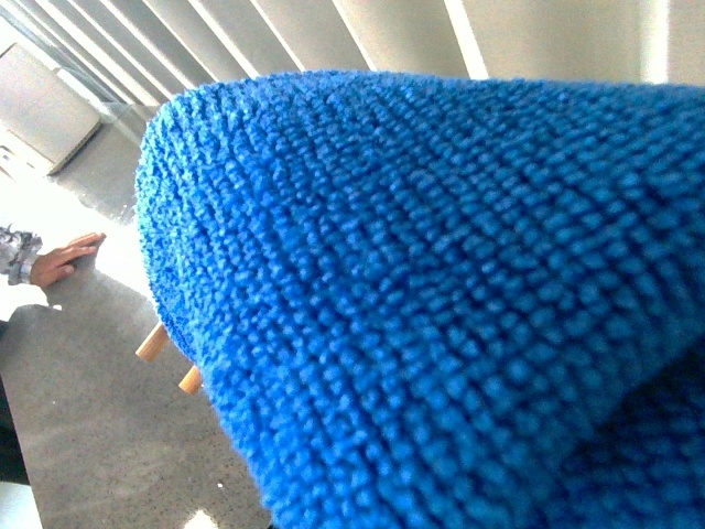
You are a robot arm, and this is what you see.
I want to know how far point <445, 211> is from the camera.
That's 6.4 cm.

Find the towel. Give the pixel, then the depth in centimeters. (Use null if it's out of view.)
<440, 299>, 5.9 cm

